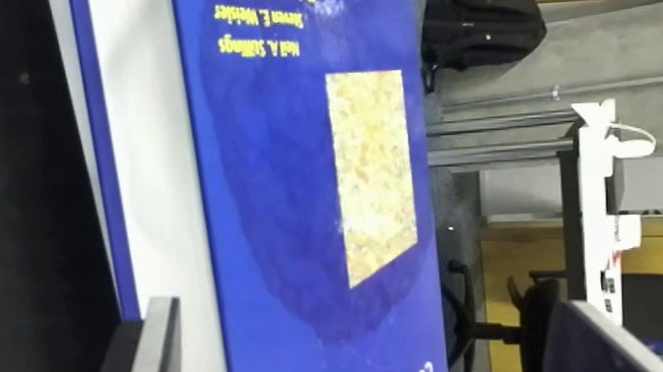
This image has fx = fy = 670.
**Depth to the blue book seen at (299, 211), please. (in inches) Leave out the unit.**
8.1

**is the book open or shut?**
shut

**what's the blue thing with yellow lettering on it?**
It's a book with a blue cover.

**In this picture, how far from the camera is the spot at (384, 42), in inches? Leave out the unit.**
11.0

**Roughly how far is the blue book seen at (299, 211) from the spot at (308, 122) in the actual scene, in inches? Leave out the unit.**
1.1

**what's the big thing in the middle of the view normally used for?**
reading or studying

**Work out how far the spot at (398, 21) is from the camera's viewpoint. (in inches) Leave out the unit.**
11.6

